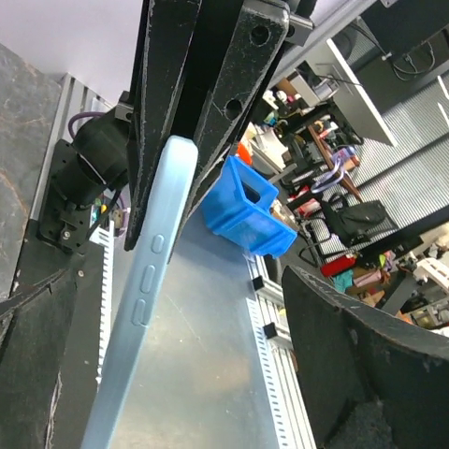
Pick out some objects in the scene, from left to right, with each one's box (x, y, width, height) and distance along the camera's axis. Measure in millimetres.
- blue plastic bin: [201, 156, 96, 101]; 748 mm
- black backpack: [320, 200, 67, 48]; 3719 mm
- red bag: [320, 254, 35, 23]; 4032 mm

